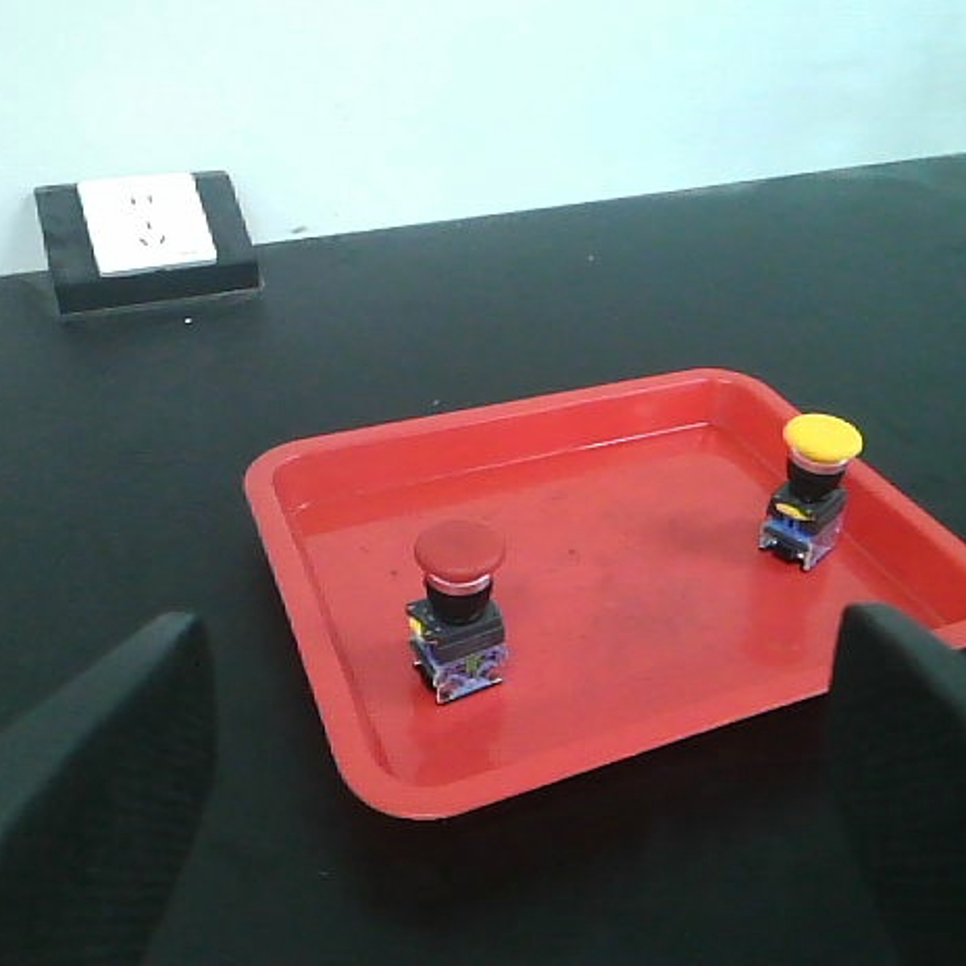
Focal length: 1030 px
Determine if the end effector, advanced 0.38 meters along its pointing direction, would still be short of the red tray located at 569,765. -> No.
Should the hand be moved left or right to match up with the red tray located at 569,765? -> Right.
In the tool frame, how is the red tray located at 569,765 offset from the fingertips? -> 0.017 meters right, 0.196 meters down and 0.216 meters forward.
